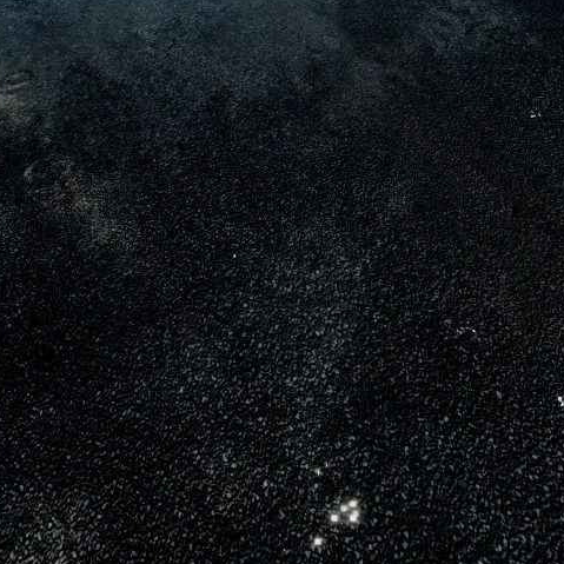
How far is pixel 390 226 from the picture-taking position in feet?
4.68

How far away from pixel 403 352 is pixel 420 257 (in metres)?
0.37

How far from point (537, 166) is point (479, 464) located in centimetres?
122

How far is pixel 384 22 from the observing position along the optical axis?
2.22m

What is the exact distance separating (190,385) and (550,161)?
168 centimetres

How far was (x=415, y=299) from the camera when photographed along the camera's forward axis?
4.15ft

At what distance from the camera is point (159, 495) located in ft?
3.53

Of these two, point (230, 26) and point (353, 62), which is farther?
point (230, 26)

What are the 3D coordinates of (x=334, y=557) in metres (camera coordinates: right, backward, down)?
(0.13, -0.96, 0.66)

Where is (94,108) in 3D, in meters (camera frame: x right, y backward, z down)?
(-1.00, -2.03, -0.94)

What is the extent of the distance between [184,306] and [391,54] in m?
1.83

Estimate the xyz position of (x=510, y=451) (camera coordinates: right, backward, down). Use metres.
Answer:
(0.62, -1.02, 0.45)

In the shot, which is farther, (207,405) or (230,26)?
(230,26)

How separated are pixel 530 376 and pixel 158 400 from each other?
3.66ft

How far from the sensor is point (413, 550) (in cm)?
95

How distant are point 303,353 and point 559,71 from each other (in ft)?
6.64

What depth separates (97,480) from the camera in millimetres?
1112

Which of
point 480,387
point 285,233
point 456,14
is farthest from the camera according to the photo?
point 456,14

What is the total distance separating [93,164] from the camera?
5.89ft

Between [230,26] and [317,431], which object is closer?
[317,431]

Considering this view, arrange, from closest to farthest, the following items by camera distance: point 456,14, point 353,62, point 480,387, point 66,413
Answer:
point 480,387, point 66,413, point 353,62, point 456,14

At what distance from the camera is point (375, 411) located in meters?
1.11

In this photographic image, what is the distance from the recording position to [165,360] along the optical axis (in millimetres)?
1261
